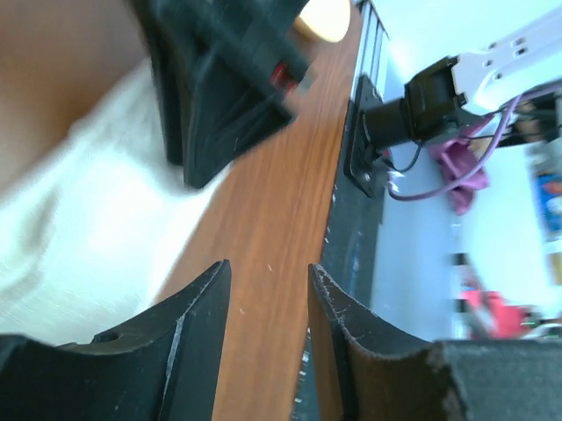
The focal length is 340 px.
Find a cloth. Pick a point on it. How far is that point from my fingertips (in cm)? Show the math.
Where the fingertips would meet: pixel (267, 269), depth ≈ 14.8 cm
Cloth: pixel (98, 224), depth ≈ 18.5 cm
Forward = object depth − fingertip depth = 18.5 − 14.8 = 3.7 cm
Right of the fingertips ≈ -9.4 cm
Down from the fingertips ≈ -1.9 cm
Straight-line distance = √(forward² + right² + down²) = √(3.7² + (-9.4)² + (-1.9)²) = 10.3 cm
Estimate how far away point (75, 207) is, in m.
0.177
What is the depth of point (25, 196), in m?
0.160
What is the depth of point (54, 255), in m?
0.165
